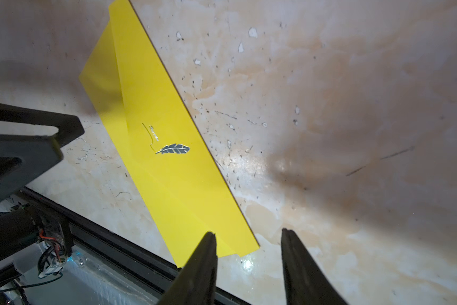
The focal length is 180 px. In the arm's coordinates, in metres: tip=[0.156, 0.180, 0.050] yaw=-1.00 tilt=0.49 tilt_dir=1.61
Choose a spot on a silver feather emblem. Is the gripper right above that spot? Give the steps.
Silver feather emblem: pixel (176, 148)
Going straight down, the gripper lands at: (274, 200)
Gap right in the picture ≈ -0.090 m
Gap up in the picture ≈ 0.027 m
Picture right, in the arm's axes = (cos(yaw), sin(yaw)) = (cos(-1.00), sin(-1.00)) = (0.540, -0.841)
Picture up, in the arm's axes = (-sin(yaw), cos(yaw)) = (0.841, 0.540)
Move = gap right · picture right + gap up · picture up = -0.090 · (0.540, -0.841) + 0.027 · (0.841, 0.540) = (-0.026, 0.090) m
Goal = tip + move = (0.156, 0.180) + (-0.026, 0.090) = (0.130, 0.270) m
Length of the move = √((-0.026)² + 0.090²) = 0.094 m
Lined up (within 0.02 m)? 0.094 ≥ 0.02, so no
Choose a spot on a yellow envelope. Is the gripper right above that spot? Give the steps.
Yellow envelope: pixel (154, 135)
Going straight down, the gripper lands at: (274, 200)
Gap right in the picture ≈ -0.114 m
Gap up in the picture ≈ 0.037 m
Picture right, in the arm's axes = (cos(yaw), sin(yaw)) = (cos(-1.00), sin(-1.00)) = (0.540, -0.841)
Picture up, in the arm's axes = (-sin(yaw), cos(yaw)) = (0.841, 0.540)
Move = gap right · picture right + gap up · picture up = -0.114 · (0.540, -0.841) + 0.037 · (0.841, 0.540) = (-0.030, 0.116) m
Goal = tip + move = (0.156, 0.180) + (-0.030, 0.116) = (0.126, 0.296) m
Length of the move = √((-0.030)² + 0.116²) = 0.120 m
Lined up (within 0.02 m)? 0.120 ≥ 0.02, so no
